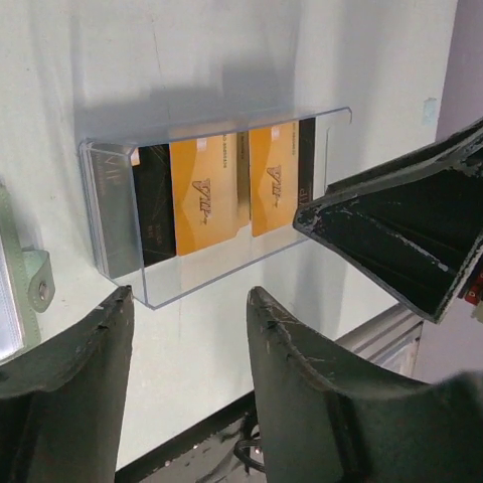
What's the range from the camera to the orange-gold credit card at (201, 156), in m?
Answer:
0.292 metres
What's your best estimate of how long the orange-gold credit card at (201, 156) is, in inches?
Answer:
3.1 inches
